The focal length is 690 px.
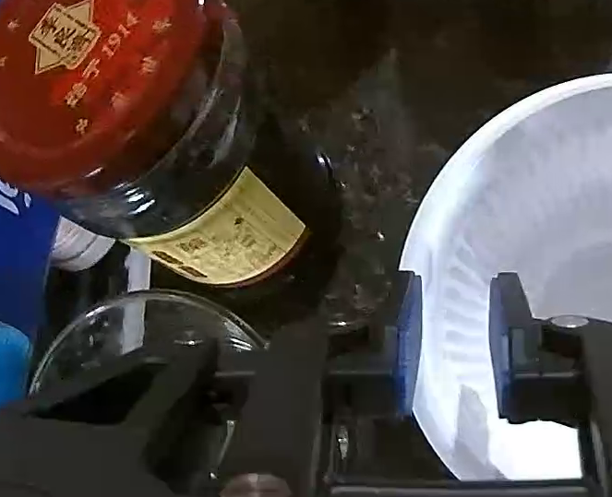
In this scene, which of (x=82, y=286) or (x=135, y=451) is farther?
(x=82, y=286)

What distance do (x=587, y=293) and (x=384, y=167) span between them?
0.276ft

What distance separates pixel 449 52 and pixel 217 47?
129 mm

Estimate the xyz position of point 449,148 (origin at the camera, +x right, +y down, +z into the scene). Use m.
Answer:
(0.048, -0.034, 0.228)

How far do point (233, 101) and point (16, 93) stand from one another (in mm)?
47

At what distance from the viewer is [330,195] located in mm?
220

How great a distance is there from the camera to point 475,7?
239mm

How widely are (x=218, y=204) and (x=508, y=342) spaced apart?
0.249 feet

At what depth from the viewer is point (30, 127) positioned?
12.9 centimetres

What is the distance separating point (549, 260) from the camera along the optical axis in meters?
0.180

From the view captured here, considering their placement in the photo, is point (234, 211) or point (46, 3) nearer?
point (46, 3)

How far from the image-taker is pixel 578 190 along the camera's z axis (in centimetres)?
17.5

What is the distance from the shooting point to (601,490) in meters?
0.061

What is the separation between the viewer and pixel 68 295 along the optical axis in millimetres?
230

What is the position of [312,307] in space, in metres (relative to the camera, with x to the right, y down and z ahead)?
(0.002, 0.019, 0.227)

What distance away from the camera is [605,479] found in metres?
0.062

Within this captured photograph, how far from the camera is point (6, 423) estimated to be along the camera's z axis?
0.078m

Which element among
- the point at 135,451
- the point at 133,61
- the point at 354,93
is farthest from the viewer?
the point at 354,93

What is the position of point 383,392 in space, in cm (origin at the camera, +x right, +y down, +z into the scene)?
(1.1, 2.2, 10.3)

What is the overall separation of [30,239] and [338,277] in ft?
0.327

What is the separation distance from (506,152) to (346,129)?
84mm

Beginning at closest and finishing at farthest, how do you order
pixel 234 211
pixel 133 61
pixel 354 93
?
pixel 133 61 < pixel 234 211 < pixel 354 93

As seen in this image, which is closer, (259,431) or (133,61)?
(259,431)
